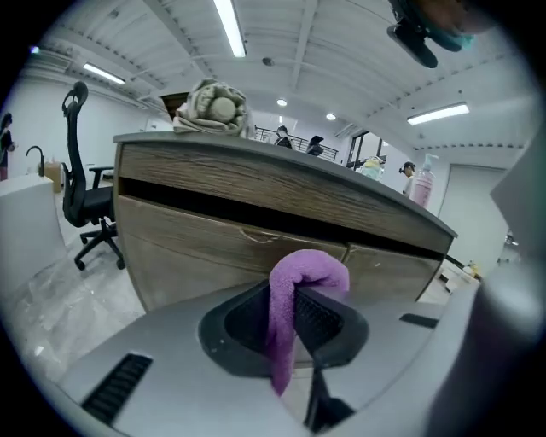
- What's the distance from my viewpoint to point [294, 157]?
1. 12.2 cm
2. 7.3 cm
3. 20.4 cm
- 1
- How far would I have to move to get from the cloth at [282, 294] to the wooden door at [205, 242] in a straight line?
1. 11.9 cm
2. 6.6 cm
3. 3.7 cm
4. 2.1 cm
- 1
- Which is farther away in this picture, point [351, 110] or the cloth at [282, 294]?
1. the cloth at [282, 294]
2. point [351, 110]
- 2
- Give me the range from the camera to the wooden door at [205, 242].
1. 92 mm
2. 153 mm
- 2
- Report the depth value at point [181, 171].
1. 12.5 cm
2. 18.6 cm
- 1
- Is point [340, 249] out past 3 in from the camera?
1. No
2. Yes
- 2
